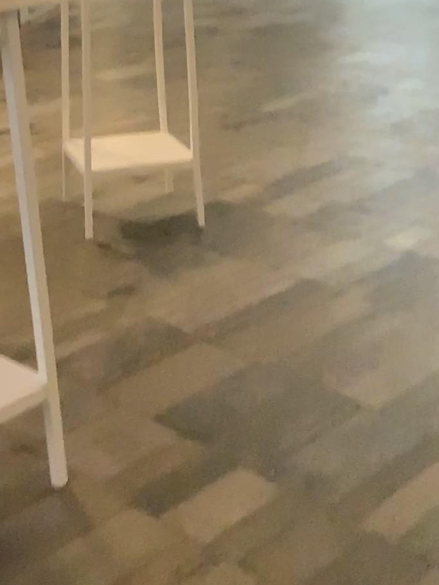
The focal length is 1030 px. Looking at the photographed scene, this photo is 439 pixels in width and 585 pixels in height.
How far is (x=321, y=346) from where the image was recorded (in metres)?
3.23

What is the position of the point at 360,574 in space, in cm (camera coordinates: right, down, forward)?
(30, 61, 226)

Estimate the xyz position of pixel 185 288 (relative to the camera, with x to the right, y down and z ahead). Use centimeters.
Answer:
(-12, -1, 363)

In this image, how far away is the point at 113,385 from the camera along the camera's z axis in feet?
9.78

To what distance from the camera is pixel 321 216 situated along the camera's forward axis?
434 cm

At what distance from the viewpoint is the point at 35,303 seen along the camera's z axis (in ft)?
7.35

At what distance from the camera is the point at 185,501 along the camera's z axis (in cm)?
248

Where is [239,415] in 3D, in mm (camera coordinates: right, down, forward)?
(54, 335, 2846)

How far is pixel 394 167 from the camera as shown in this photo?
4.95m

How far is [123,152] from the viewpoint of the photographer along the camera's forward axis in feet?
13.0

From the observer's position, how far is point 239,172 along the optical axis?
483 cm

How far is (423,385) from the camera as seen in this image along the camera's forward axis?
3017mm
